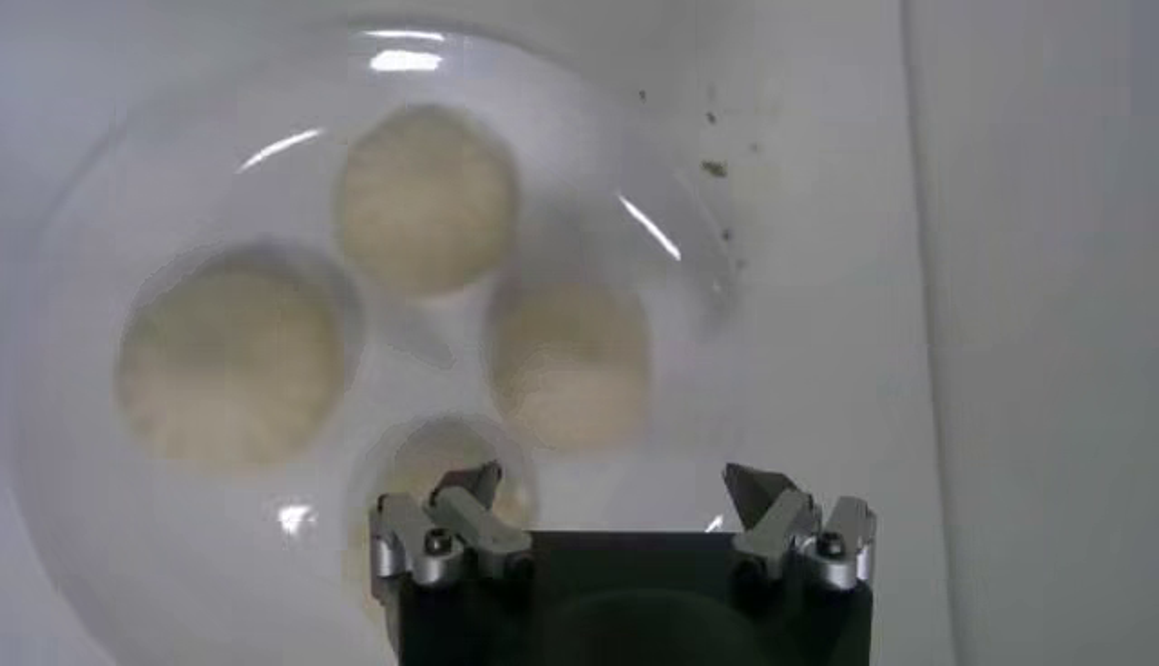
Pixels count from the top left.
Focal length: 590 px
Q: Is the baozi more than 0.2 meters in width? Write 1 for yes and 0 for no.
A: 0
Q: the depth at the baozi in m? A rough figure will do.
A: 0.28
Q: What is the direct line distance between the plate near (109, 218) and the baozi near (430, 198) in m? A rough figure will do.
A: 0.12
